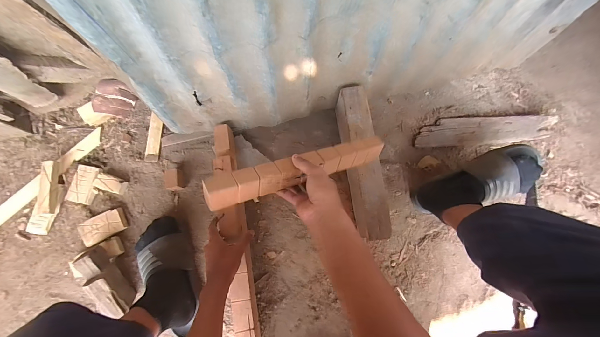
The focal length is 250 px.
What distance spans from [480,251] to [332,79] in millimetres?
448

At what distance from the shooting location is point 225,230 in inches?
20.75

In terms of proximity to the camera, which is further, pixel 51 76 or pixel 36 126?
pixel 36 126

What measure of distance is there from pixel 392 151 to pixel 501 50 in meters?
0.360

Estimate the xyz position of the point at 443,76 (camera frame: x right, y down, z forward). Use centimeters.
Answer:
(39.1, -25.1, 69.5)

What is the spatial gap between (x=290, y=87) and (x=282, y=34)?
0.454 ft

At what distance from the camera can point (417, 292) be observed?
1.946 ft

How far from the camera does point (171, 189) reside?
24.32 inches

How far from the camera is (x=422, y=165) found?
681 millimetres

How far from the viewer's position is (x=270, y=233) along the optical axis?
63.3cm

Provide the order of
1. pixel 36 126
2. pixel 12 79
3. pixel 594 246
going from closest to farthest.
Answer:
pixel 594 246 < pixel 12 79 < pixel 36 126

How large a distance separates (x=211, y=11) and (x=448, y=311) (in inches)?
29.75

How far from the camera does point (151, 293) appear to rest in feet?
1.566

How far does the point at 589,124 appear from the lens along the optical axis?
0.718 metres

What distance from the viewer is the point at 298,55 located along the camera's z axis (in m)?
0.481

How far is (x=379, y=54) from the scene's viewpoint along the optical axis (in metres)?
0.559

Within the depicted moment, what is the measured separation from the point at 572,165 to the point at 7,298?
143.4cm

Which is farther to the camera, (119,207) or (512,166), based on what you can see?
(119,207)

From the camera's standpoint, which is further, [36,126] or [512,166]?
[36,126]

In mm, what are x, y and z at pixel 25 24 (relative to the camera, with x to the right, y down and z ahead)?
(-434, -228, 402)

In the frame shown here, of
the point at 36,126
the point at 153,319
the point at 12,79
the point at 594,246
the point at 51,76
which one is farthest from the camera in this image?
the point at 36,126

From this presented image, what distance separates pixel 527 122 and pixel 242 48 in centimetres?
73.6

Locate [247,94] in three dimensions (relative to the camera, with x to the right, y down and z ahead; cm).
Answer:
(-11.3, -15.9, 54.7)
